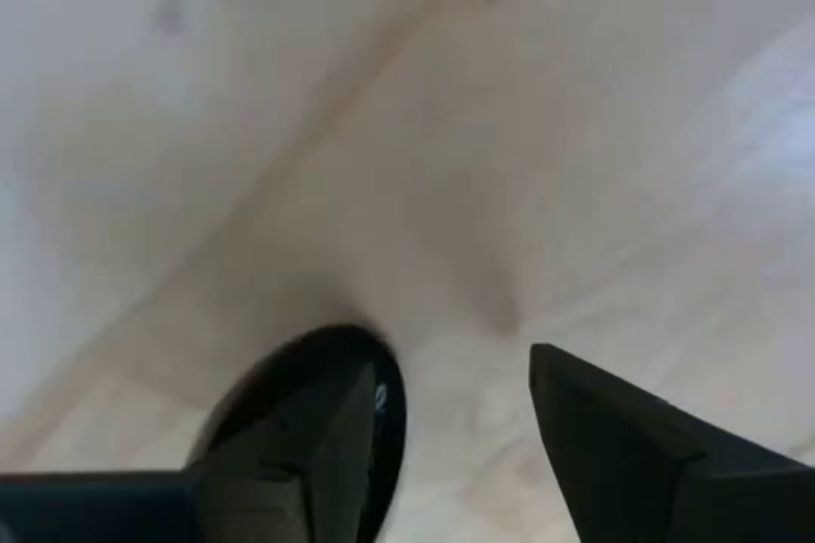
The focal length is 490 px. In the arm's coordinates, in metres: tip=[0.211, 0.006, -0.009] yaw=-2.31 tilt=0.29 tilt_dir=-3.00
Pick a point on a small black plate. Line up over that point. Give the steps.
Small black plate: at (314, 352)
Where the gripper would land: (440, 347)
Offset right in the image: about -0.029 m
Offset up in the image: about 0.005 m
Image right, in the arm's axes = (cos(yaw), sin(yaw)) = (cos(-2.31), sin(-2.31)) = (-0.674, -0.739)
Image up, in the arm's axes = (-sin(yaw), cos(yaw)) = (0.739, -0.674)
Move = offset right * image right + offset up * image up = -0.029 * (-0.674, -0.739) + 0.005 * (0.739, -0.674) = (0.023, 0.018) m
Target = tip + move = (0.211, 0.006) + (0.023, 0.018) = (0.234, 0.024) m
Distance to move = sqrt(0.023^2 + 0.018^2) = 0.029 m
Lined up to begin with (within 0.02 m)? 0.029 >= 0.02, so no
